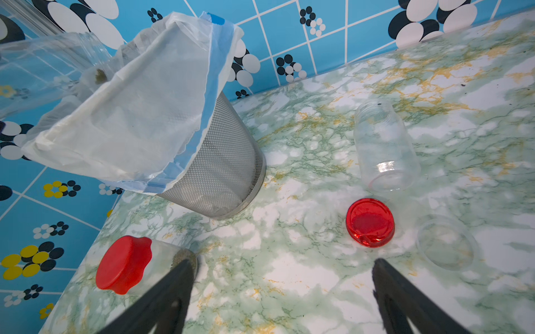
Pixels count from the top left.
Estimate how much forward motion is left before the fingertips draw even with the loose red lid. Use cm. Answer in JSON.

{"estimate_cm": 14.1}

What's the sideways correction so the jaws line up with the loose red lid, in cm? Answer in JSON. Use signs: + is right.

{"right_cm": 12.9}

